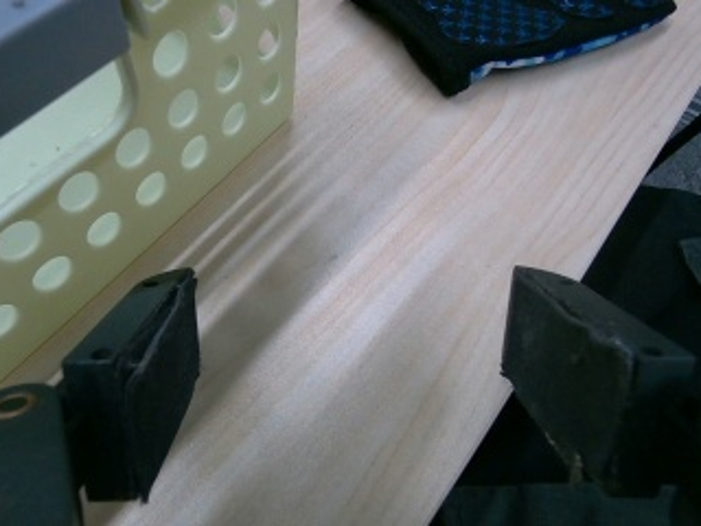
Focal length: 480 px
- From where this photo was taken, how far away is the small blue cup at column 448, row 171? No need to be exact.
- Small blue cup not visible
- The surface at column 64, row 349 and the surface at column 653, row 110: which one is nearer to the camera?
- The surface at column 64, row 349
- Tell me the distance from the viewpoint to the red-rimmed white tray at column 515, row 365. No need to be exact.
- Not in frame
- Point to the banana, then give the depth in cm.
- Not in this picture
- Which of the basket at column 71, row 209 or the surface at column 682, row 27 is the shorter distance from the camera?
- The basket at column 71, row 209
